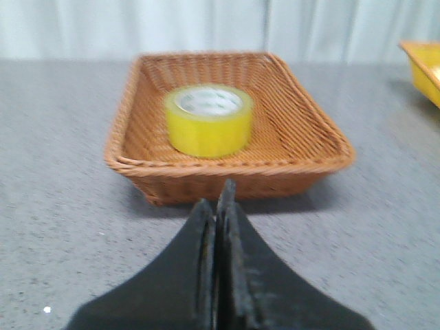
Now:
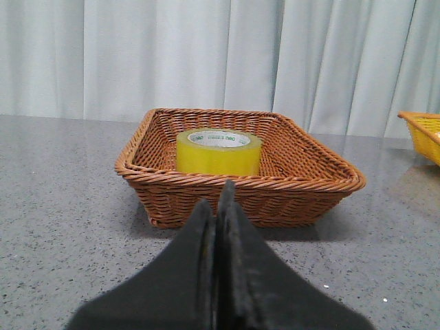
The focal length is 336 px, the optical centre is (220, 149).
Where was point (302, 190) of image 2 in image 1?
[291, 174]
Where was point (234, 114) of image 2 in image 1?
[225, 57]
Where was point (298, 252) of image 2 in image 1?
[288, 227]
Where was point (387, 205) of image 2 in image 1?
[377, 161]
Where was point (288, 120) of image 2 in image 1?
[282, 65]
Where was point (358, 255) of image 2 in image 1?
[343, 225]
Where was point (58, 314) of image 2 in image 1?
[72, 311]
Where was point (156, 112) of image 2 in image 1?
[141, 59]
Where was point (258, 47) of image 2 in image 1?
out of view
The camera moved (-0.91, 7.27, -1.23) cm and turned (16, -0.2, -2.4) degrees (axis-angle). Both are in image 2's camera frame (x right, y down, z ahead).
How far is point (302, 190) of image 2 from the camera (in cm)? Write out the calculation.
In image 1: (291, 174)
Lens distortion: small
Without the rotation = (291, 174) rotated by (-16, 0.2, 2.4) degrees = (294, 276)
Disparity in y = 276 - 190 = 86 px
Pixels from centre = 276 - 149 = 127 px
Depth = (focal length * move down - pixels from centre * move ahead) / disparity = (336 * 7.27 - 127 * (-1.23)) / 86 = (2442.72 - (-156.21)) / 86 = 2598.93 / 86 = 30.2 cm
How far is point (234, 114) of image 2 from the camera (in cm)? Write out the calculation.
In image 1: (225, 57)
Lens distortion: small
Without the rotation = (225, 57) rotated by (-16, 0.2, 2.4) degrees = (228, 153)
Disparity in y = 153 - 114 = 39 px
Pixels from centre = 153 - 149 = 4 px
Depth = (focal length * move down - pixels from centre * move ahead) / disparity = (336 * 7.27 - 4 * (-1.23)) / 39 = (2442.72 - (-4.92)) / 39 = 2447.64 / 39 = 62.8 cm
